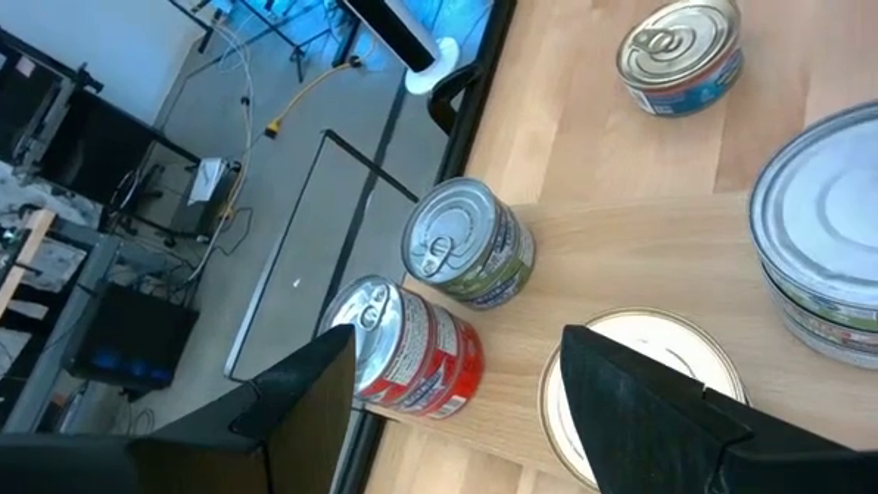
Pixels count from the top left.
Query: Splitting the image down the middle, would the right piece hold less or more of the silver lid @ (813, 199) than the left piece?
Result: more
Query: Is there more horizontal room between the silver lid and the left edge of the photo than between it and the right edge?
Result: yes
